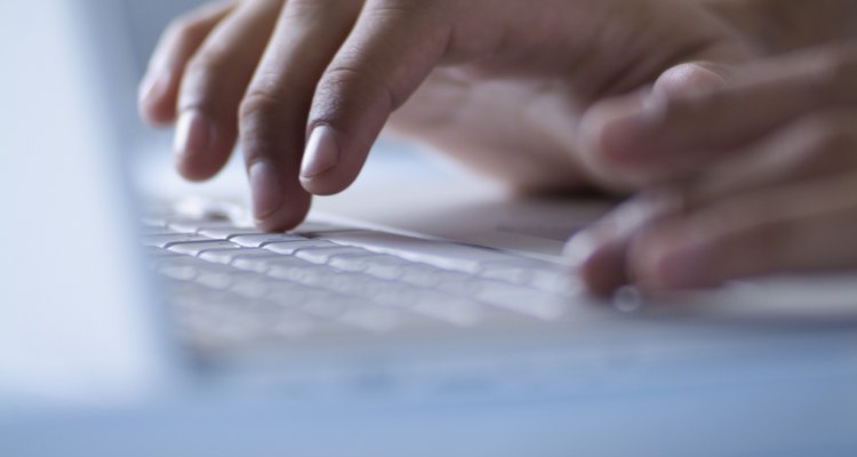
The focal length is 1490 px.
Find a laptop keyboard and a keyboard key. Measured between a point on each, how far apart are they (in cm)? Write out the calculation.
Laptop keyboard: pixel (338, 280), depth ~ 32.4 cm
Keyboard key: pixel (421, 249), depth ~ 37.0 cm
Difference in the image plane ~ 1.9 cm
Depth difference = 37.0 - 32.4 = 4.6 cm
Straight-line distance = sqrt(difference in the image plane**2 + depth difference**2) = sqrt(1.9**2 + 4.6**2) = 5.0 cm
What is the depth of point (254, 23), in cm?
54.9
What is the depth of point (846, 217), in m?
0.290
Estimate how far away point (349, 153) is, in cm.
42.0
